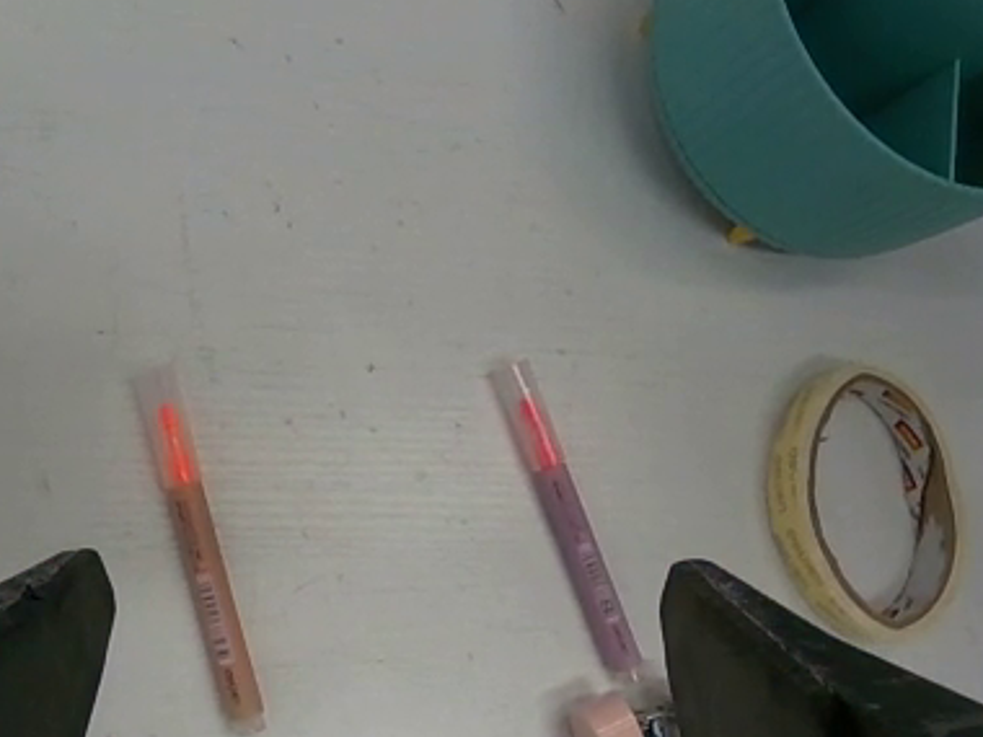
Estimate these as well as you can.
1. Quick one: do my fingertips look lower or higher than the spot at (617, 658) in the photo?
Higher.
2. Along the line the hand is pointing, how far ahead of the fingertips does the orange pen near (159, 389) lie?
14.4 centimetres.
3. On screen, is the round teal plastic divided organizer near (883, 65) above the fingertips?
Yes.
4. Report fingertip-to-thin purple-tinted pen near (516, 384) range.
22.1 centimetres.
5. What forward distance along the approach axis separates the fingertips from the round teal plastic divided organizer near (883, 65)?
23.0 centimetres.
